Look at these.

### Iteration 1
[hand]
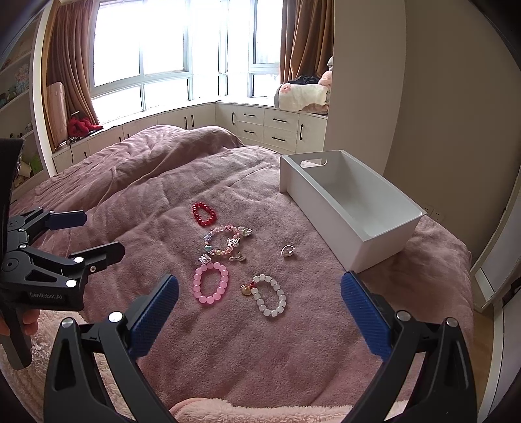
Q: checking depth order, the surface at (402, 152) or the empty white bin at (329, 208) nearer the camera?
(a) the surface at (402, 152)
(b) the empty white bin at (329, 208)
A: (b)
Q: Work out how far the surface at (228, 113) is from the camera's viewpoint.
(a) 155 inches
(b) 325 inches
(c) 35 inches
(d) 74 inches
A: (d)
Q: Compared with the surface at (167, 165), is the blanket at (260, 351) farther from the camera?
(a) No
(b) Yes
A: (a)

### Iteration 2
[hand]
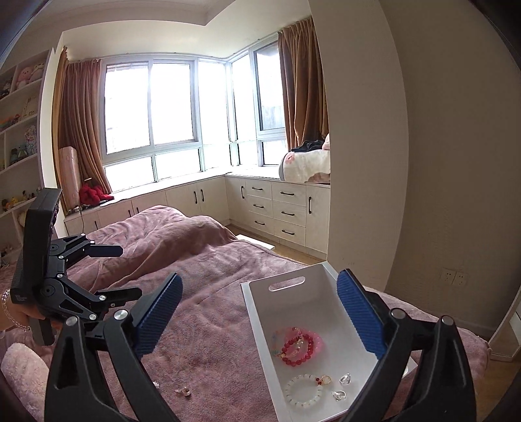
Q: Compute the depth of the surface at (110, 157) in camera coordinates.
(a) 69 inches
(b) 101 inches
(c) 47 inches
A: (a)
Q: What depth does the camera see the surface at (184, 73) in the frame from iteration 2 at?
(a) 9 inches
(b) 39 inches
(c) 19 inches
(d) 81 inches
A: (d)
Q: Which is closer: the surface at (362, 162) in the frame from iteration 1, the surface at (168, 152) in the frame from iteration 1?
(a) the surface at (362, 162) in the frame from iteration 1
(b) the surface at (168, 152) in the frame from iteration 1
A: (b)

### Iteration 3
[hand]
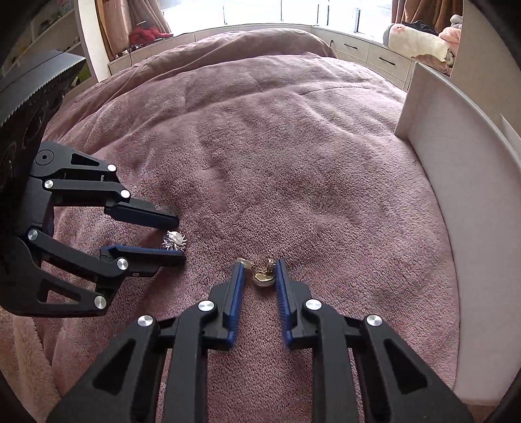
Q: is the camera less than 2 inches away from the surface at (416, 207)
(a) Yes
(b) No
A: (b)
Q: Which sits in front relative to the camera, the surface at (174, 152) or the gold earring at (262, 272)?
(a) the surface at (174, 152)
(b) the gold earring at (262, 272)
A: (b)
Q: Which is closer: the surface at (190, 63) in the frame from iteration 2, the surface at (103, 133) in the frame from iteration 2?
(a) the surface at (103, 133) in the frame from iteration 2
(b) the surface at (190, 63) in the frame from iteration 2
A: (a)
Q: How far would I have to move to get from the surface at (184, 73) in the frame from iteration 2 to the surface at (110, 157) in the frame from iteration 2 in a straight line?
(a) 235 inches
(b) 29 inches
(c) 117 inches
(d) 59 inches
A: (d)
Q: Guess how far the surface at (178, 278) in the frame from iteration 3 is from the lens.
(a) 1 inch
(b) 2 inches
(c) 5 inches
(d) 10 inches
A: (c)
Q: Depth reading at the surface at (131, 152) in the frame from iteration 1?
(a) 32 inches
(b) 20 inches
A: (a)
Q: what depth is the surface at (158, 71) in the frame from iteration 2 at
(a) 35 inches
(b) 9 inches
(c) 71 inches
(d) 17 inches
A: (c)
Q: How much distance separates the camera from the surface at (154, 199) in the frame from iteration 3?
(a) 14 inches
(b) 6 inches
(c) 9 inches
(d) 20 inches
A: (b)
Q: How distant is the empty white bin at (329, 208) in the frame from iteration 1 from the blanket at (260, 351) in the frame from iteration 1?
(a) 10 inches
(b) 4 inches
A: (a)
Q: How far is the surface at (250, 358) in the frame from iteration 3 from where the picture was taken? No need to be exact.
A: 4 inches
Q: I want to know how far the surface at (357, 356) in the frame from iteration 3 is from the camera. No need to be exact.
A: 2 inches
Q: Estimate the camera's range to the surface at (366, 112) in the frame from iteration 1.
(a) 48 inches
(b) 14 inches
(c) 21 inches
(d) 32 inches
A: (d)
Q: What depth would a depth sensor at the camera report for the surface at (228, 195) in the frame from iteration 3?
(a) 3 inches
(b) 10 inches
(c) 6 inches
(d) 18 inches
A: (c)
